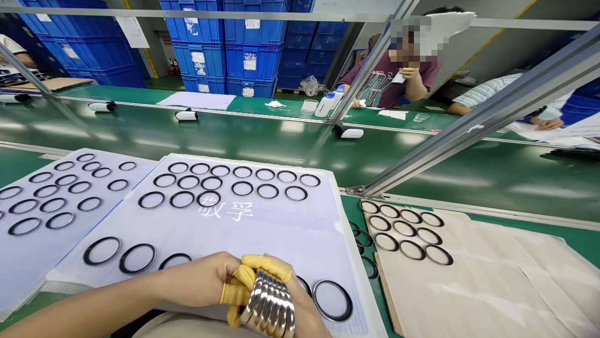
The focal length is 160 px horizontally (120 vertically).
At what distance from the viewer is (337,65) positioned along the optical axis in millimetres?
3858

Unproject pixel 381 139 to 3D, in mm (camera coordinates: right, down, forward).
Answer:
(791, -415, 2017)

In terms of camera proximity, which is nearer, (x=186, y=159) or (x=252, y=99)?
(x=186, y=159)

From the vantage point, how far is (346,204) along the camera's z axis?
23.60 inches

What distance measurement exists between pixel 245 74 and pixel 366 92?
977mm

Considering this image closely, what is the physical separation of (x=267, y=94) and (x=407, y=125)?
112.5 cm

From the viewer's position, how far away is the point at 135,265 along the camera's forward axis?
0.194 m

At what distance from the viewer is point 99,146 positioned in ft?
3.068

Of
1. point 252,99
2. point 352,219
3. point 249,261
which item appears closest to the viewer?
point 249,261

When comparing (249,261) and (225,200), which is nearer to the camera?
(249,261)

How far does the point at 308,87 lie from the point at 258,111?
3.177 meters

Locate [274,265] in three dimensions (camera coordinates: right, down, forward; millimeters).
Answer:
(-29, 142, 179)

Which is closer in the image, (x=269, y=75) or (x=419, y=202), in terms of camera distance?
(x=419, y=202)

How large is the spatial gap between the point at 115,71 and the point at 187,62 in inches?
31.46

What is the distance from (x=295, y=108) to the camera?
1.145 m

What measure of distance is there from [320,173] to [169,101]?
123.6 cm

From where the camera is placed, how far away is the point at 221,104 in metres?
1.015

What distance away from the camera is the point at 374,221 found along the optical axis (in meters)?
0.563

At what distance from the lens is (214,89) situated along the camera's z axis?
124.9 centimetres

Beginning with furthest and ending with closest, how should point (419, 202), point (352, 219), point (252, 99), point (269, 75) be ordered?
point (269, 75) → point (252, 99) → point (419, 202) → point (352, 219)

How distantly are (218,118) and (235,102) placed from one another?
0.680m

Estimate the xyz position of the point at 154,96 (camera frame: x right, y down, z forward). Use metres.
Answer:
(-1.184, -0.826, 0.989)

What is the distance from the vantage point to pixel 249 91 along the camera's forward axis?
135.9 cm
